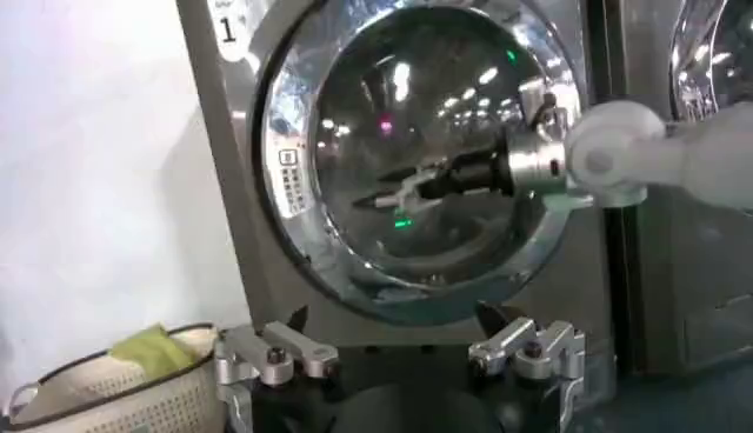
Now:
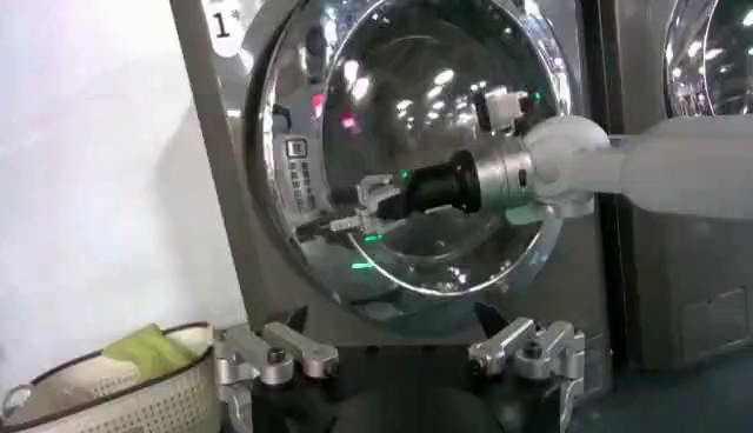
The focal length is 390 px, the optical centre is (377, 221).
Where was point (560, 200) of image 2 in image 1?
moved
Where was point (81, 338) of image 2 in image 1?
[87, 337]
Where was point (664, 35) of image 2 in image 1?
[670, 40]
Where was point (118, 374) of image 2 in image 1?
[123, 374]
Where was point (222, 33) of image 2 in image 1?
[229, 38]
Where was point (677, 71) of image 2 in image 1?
[683, 75]
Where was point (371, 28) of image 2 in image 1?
[376, 32]
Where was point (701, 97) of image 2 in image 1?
[708, 101]
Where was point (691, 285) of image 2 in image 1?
[697, 290]
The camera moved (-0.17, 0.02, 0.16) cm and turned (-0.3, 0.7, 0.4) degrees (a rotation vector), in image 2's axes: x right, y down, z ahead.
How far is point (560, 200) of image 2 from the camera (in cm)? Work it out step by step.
Same point in image 1: it moved, so can't triangulate
Depth: about 42.5 cm
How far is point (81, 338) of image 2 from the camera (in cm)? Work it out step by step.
Same point in image 1: (87, 337)
Lens distortion: small
Corrected for the turn = (87, 337) rotated by (0.3, -0.7, -0.4) degrees = (81, 338)
Shift in x = 81 - 81 = 0 px, too small to triangulate
Depth: about 118.4 cm
